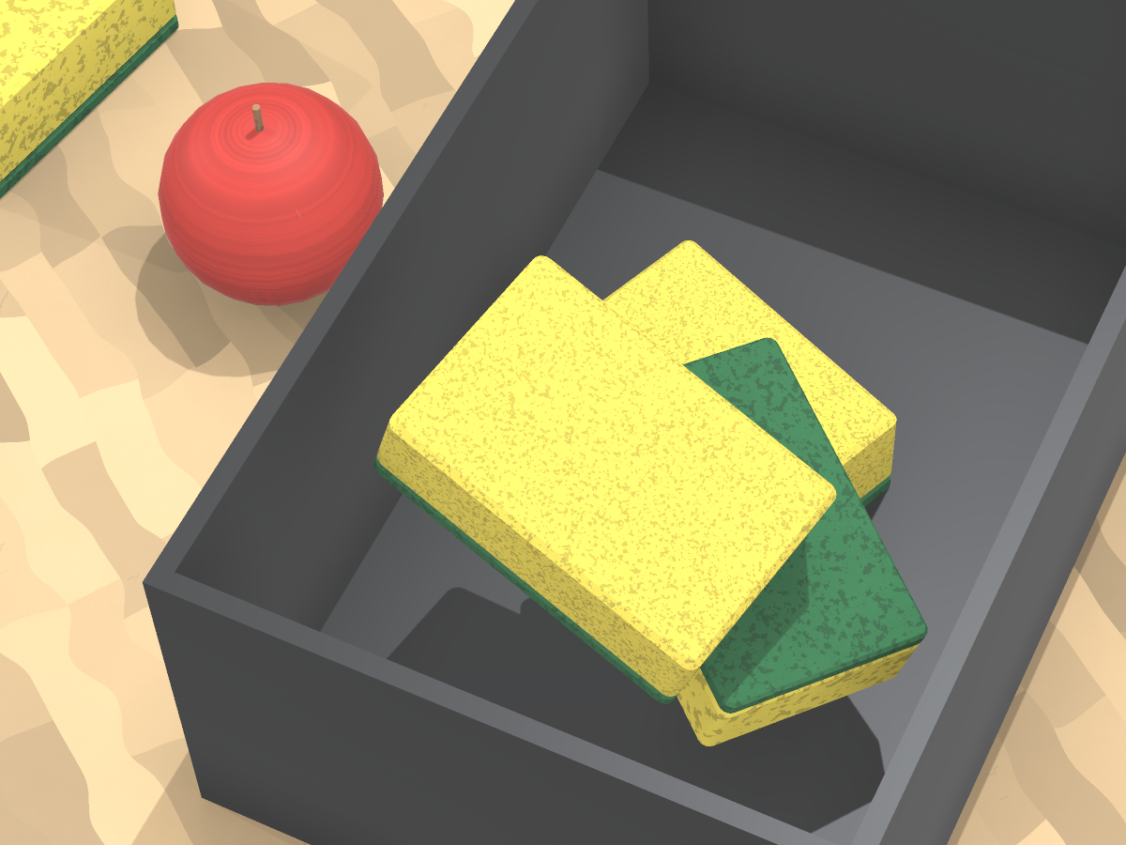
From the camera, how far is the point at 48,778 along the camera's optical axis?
36.06 inches

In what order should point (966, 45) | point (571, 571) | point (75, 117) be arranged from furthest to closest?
point (75, 117) → point (966, 45) → point (571, 571)

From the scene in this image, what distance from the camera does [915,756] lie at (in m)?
0.776

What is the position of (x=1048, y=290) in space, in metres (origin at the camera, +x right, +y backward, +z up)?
(0.154, -0.998, 0.042)

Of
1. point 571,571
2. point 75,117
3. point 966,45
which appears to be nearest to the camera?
point 571,571

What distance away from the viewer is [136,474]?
3.196 ft

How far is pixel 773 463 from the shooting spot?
0.842 meters

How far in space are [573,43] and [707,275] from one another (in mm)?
82

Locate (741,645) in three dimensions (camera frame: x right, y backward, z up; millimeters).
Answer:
(48, -855, -60)

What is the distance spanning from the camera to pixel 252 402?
0.988 meters

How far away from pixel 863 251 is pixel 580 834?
27.1cm

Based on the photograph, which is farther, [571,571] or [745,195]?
[745,195]

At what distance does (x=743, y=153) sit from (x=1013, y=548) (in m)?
0.261

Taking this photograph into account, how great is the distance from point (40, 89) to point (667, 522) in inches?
12.06

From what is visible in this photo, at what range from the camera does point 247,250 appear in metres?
0.964

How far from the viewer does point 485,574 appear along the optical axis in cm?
94.6

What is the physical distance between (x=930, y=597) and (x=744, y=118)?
0.191 metres

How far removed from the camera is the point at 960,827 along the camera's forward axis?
0.898 m

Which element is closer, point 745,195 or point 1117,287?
point 1117,287

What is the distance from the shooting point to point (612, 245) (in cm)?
101.4

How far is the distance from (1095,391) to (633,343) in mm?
124

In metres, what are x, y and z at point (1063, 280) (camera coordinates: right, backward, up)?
(0.159, -1.000, 0.045)

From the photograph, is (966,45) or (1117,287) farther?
(966,45)
